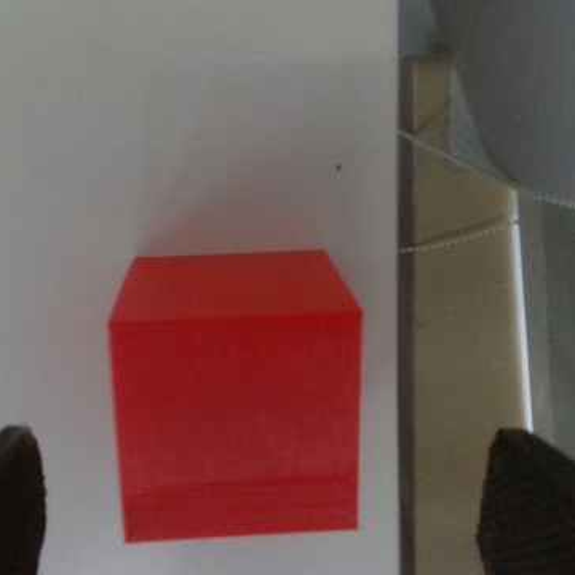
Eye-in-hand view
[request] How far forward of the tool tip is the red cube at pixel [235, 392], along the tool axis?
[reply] 2.7 cm
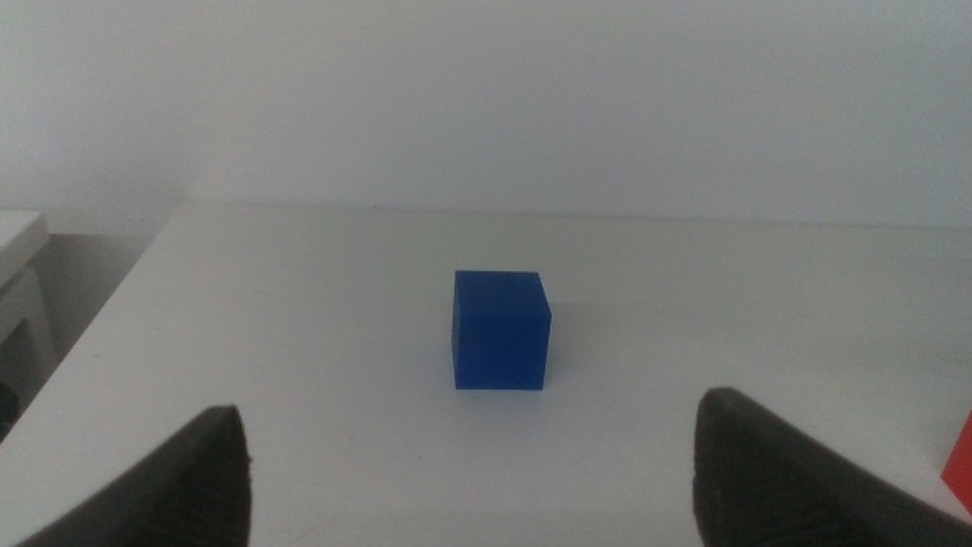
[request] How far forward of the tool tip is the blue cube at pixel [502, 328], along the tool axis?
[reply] 25.1 cm
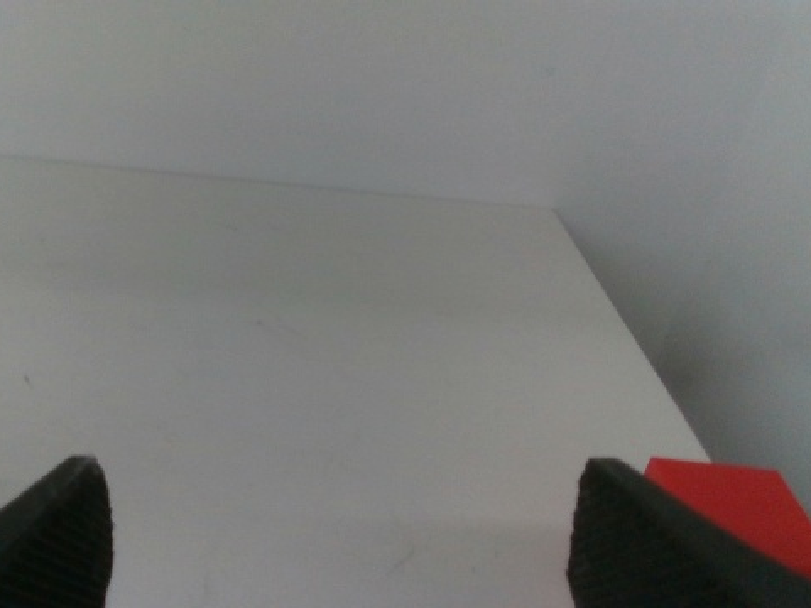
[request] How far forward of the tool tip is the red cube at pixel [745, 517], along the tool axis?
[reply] 13.3 cm
